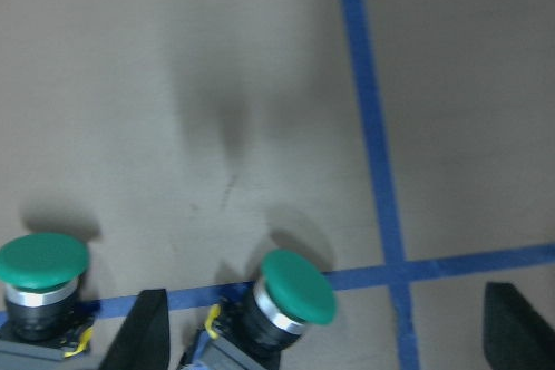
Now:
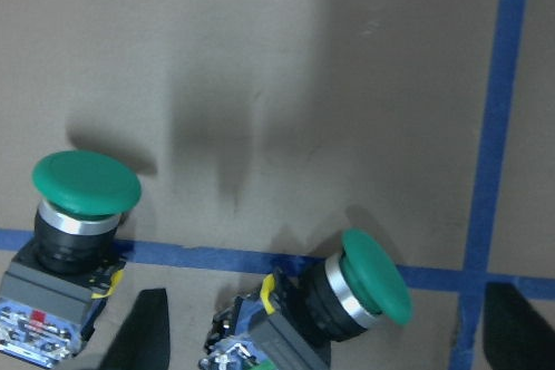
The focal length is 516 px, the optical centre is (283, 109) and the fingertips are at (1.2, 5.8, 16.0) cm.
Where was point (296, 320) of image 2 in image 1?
[240, 340]
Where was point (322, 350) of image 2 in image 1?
[270, 360]
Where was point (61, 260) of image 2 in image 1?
[32, 330]
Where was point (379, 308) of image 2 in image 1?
[301, 316]
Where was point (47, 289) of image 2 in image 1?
[26, 356]
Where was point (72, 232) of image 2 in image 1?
[35, 305]
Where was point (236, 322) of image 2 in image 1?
[194, 352]
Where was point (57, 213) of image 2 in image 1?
[19, 292]
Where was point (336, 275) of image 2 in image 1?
[262, 297]
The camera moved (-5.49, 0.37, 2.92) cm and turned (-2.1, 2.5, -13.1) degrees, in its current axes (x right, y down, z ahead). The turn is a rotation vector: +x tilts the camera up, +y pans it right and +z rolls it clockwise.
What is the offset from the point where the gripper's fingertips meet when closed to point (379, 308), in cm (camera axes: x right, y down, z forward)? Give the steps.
Match in image 1: (301, 316)
Lens distortion: small
With the camera's turn undone = (301, 316) rotated by (2.1, -2.5, 13.1) degrees = (234, 291)
Disparity in x = 234 - 379 = -145 px
Pixels from centre = 234 - 283 = -49 px
Depth = (focal length × move right - pixels from centre × move ahead) / disparity = (516 × (-5.49) - (-49) × 2.92) / (-145) = (-2832.84 - (-143.08)) / (-145) = -2689.76 / (-145) = 18.6 cm
Right of the camera = (x - centre x) × depth / focal length = (379 - 283) × 18.6 / 516 = 3.5 cm
Down from the camera = (y - centre y) × depth / focal length = (308 - 109) × 18.6 / 516 = 7.2 cm
Offset = (right, down, depth) - fingertips = (3.5, 7.2, 18.6) - (1.2, 5.8, 16.0) = (2.3, 1.4, 2.6) cm
Would closing now pinch that exact spot? no
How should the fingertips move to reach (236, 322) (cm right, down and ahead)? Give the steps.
Match in image 1: (194, 352)
Lens distortion: small
With the camera's turn undone = (194, 352) rotated by (2.1, -2.5, 13.1) degrees = (122, 303)
Disparity in x = 122 - 236 = -114 px
Pixels from centre = 122 - 283 = -161 px
Depth = (focal length × move right - pixels from centre × move ahead) / disparity = (516 × (-5.49) - (-161) × 2.92) / (-114) = (-2832.84 - (-470.12)) / (-114) = -2362.72 / (-114) = 20.7 cm
Right of the camera = (x - centre x) × depth / focal length = (236 - 283) × 20.7 / 516 = -1.9 cm
Down from the camera = (y - centre y) × depth / focal length = (322 - 109) × 20.7 / 516 = 8.5 cm
Offset = (right, down, depth) - fingertips = (-1.9, 8.5, 20.7) - (1.2, 5.8, 16.0) = (-3.1, 2.7, 4.7) cm
Would closing now pinch that exact spot? no
